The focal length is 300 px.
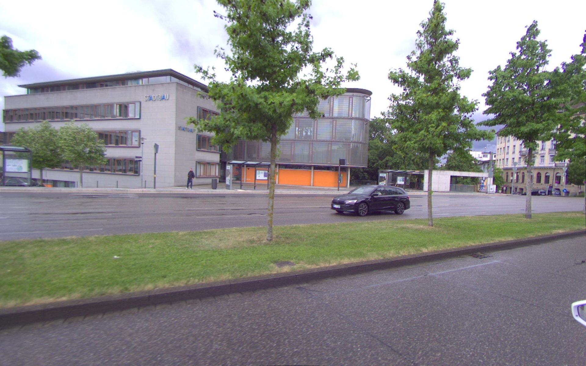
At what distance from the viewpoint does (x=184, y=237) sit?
23.6ft

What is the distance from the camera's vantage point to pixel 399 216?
1396 cm

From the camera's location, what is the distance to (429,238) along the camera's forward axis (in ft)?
24.2

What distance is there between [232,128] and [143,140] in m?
33.2

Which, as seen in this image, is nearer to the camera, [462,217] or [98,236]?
[98,236]

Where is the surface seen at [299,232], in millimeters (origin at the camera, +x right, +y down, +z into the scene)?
(117, 1205, 7989)

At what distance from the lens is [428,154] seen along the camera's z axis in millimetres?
9850

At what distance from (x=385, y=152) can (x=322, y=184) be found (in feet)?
63.8

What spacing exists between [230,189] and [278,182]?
61.3 ft

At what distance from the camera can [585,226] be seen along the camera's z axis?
407 inches

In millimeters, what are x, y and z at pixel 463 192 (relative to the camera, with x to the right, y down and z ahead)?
(22949, 925, 40980)

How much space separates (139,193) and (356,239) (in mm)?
19330

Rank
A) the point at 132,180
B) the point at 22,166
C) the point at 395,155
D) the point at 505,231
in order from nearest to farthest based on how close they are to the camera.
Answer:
1. the point at 505,231
2. the point at 22,166
3. the point at 132,180
4. the point at 395,155

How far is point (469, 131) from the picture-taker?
9196 mm

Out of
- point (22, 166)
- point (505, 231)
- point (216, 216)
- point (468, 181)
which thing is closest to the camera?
point (505, 231)

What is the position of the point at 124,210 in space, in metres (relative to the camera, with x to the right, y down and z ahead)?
(-7.28, 1.04, 12.83)

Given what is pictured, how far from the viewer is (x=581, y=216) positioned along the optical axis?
13.7 m

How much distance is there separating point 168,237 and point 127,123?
34618mm

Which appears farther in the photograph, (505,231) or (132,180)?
(132,180)

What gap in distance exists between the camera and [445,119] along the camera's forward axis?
9430mm

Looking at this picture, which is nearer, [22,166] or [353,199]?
[353,199]

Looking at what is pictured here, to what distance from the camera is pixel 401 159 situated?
57.6 metres

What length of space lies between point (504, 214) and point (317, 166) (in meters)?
38.8
